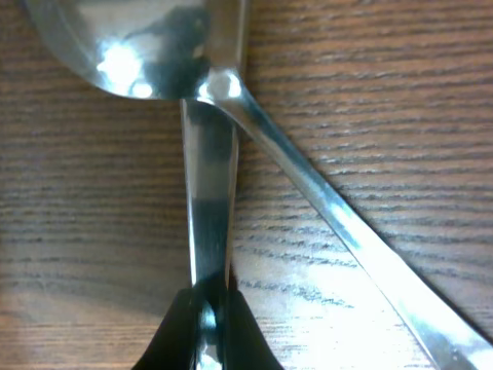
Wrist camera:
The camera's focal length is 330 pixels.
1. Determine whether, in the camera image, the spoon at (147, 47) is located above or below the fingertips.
Above
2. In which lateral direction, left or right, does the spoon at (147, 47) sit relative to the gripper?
Left
